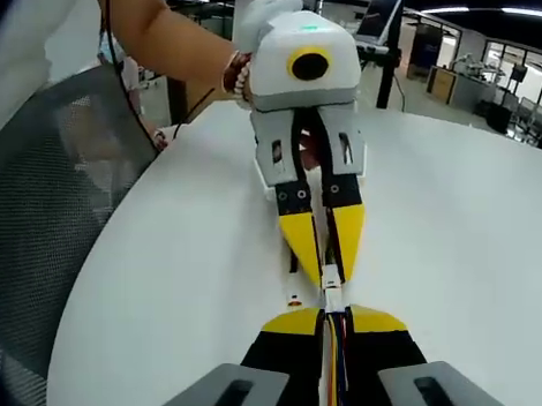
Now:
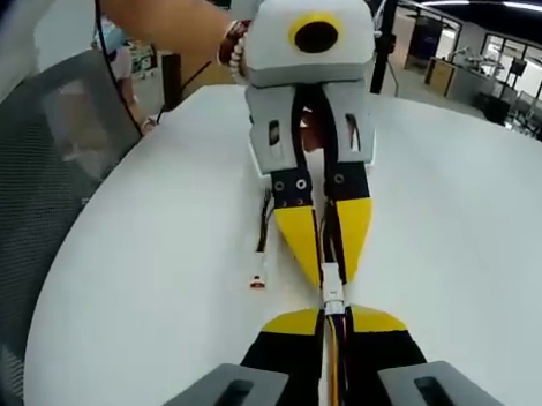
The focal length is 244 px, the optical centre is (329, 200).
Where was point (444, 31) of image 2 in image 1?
[444, 39]
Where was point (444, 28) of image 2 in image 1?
[444, 35]
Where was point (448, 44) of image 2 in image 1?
[448, 52]
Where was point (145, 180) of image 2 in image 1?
[164, 194]
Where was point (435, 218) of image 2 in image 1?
[441, 230]
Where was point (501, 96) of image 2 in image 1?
[502, 103]
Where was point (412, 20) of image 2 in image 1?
[413, 28]
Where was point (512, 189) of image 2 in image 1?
[513, 199]
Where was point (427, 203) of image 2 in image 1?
[433, 216]
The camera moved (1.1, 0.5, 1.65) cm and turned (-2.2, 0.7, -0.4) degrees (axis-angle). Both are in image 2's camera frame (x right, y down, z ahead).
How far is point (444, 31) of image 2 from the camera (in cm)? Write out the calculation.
In image 1: (444, 39)
Lens distortion: too large to triangulate
Depth ≈ 454.3 cm
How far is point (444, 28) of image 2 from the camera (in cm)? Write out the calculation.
In image 1: (444, 35)
Lens distortion: too large to triangulate
Depth ≈ 449.9 cm
